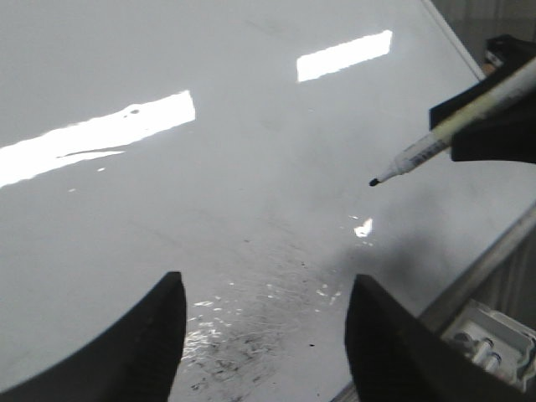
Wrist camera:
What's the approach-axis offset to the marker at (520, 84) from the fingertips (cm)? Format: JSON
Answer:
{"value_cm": 16.9}
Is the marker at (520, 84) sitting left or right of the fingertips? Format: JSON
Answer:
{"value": "right"}
